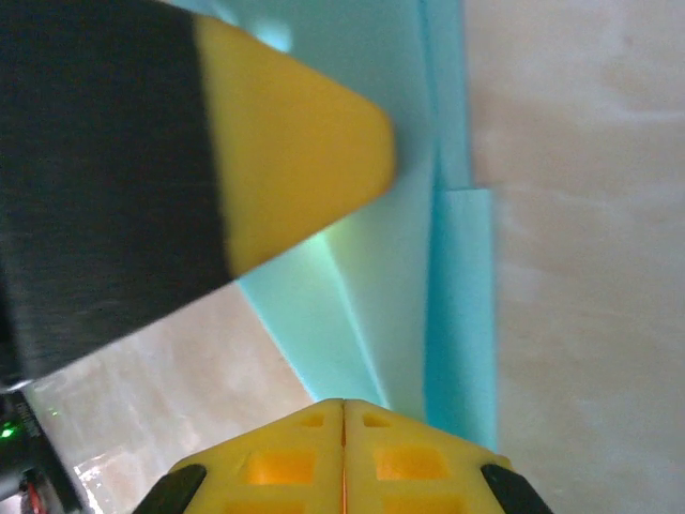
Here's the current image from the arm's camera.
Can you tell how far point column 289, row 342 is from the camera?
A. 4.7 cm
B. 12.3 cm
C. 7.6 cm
B

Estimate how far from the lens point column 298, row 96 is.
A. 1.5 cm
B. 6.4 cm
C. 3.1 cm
B

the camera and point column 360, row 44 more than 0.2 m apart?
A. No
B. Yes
A

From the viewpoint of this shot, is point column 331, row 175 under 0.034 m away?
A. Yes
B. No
B

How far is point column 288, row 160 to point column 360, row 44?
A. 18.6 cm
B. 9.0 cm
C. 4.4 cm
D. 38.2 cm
C

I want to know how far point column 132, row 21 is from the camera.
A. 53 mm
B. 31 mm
A

